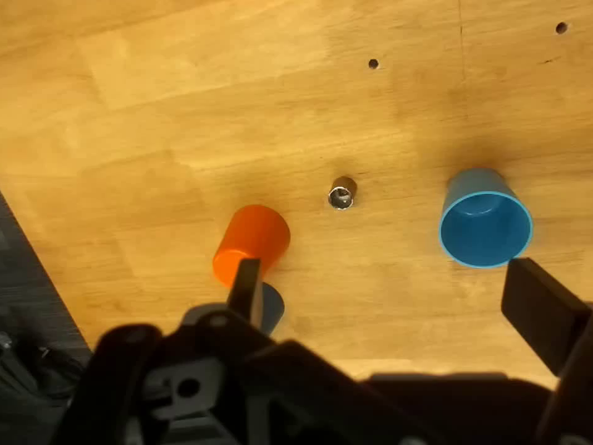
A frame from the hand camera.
- the table at pixel (155,112) distance from lens: 51.5 cm
- dist the spot at pixel (9,139) to the spot at pixel (485,387): 65.0 cm
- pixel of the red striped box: red striped box not found
